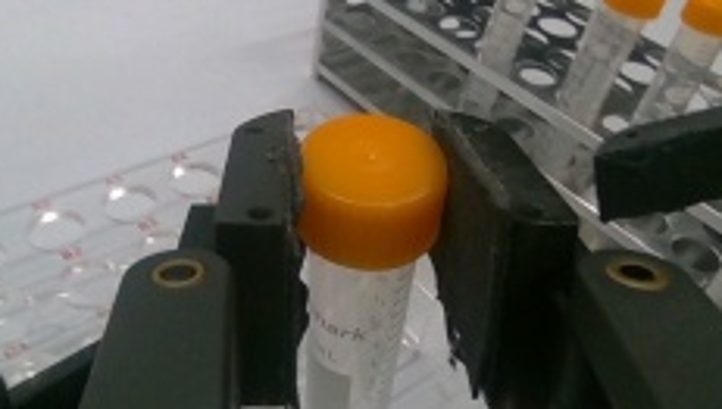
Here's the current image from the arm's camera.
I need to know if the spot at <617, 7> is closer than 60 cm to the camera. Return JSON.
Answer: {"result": true}
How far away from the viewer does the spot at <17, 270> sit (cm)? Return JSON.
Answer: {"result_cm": 18.5}
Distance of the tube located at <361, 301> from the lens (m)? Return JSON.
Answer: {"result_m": 0.095}
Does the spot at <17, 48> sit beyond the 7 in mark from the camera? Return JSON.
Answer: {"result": true}
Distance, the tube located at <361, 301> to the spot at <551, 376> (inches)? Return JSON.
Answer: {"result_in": 1.1}
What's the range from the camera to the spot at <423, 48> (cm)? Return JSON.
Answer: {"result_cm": 34.7}
